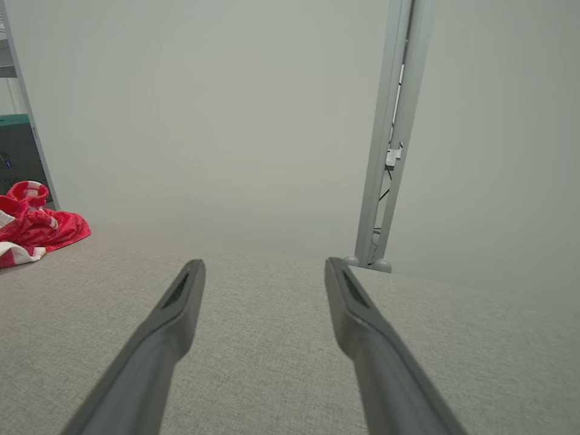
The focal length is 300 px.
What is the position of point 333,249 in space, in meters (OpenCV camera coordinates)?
(0.101, 0.078, 0.718)

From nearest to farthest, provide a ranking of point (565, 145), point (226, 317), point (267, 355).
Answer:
point (267, 355) < point (226, 317) < point (565, 145)

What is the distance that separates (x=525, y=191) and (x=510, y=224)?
0.216ft

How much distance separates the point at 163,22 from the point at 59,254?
54.7cm

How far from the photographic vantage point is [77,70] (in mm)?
753

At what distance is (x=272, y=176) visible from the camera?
70.3 centimetres

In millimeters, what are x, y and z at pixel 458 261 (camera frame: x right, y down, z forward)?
(352, 95, 654)

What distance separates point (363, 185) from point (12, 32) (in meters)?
1.03

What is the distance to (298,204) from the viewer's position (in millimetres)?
708

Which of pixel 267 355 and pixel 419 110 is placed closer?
pixel 267 355

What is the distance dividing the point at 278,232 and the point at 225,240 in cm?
15.7

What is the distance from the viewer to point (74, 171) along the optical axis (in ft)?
2.88

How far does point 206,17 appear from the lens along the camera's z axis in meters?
0.63

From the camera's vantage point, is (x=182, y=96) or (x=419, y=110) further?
(x=182, y=96)

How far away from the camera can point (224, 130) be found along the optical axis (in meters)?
0.70

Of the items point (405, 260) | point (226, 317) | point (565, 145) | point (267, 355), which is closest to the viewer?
point (267, 355)

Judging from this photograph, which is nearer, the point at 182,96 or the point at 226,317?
the point at 226,317

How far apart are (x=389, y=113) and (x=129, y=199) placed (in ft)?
2.36

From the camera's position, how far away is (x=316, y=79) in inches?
24.14

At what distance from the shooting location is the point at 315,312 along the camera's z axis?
0.30m

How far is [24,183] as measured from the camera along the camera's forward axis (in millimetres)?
464

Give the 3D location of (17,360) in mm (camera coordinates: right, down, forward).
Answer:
(-230, 120, 218)

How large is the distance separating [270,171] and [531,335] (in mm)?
537
